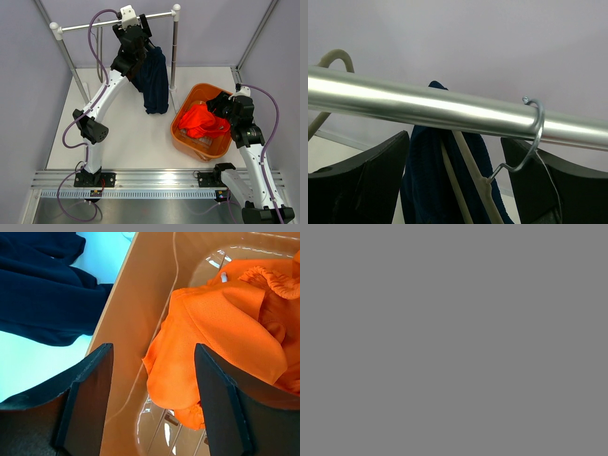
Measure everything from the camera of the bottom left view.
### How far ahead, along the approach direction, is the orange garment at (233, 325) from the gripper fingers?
Roughly 3 in.

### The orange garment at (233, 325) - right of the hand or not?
Yep.

